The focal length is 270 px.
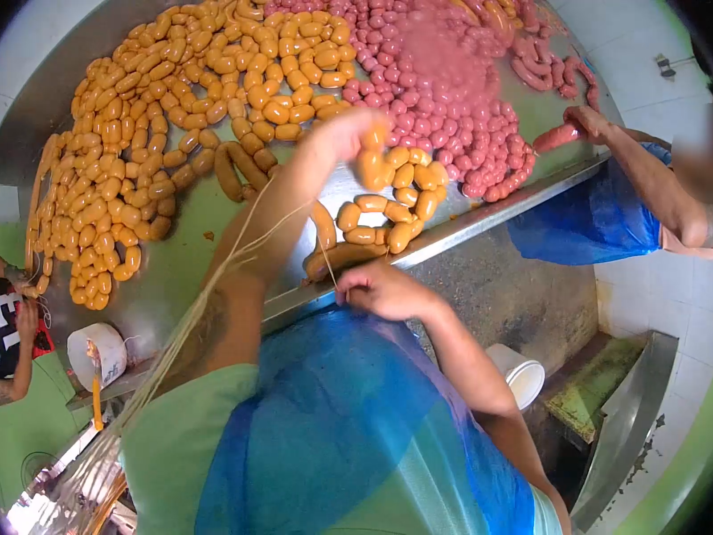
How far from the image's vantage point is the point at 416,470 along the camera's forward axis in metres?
0.163

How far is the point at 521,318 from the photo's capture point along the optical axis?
60.52 inches

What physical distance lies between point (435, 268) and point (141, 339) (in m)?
1.300

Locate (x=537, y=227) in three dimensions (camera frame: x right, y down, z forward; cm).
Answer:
(74.2, -16.6, 93.6)

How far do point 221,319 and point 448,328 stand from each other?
28.2 cm

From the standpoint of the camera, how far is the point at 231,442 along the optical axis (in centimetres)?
13.0

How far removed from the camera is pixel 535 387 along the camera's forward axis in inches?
48.92

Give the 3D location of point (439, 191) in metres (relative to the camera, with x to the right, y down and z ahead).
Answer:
(0.165, -0.152, 0.516)

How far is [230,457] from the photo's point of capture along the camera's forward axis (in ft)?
0.397

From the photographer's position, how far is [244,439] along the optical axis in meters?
0.137

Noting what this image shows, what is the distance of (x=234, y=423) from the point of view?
14.5 cm

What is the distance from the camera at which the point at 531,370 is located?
4.084ft

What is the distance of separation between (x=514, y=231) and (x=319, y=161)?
101.1 cm

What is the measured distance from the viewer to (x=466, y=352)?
0.350m

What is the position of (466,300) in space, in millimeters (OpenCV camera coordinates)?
(620, 183, 1452)

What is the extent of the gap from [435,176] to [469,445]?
47.3 centimetres

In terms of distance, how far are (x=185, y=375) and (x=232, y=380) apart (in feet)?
0.120

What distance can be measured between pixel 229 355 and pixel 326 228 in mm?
351
